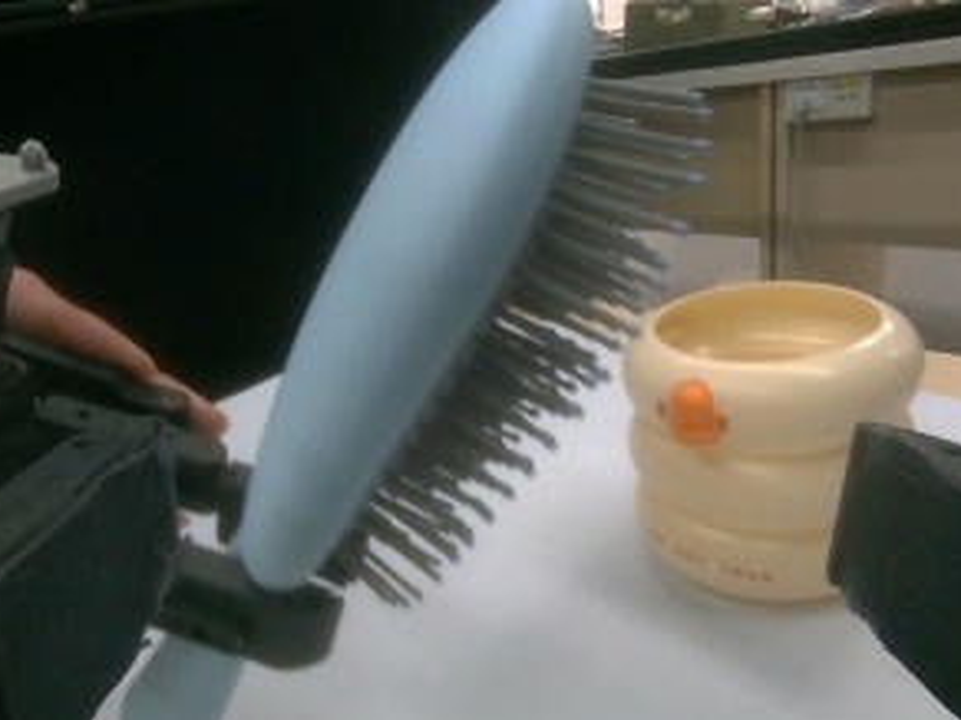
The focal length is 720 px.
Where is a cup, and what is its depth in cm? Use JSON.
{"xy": [771, 437], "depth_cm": 23.8}
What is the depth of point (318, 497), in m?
0.119
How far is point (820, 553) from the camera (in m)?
0.256
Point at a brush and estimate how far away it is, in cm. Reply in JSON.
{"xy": [430, 282], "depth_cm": 10.6}
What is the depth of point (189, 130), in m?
1.255
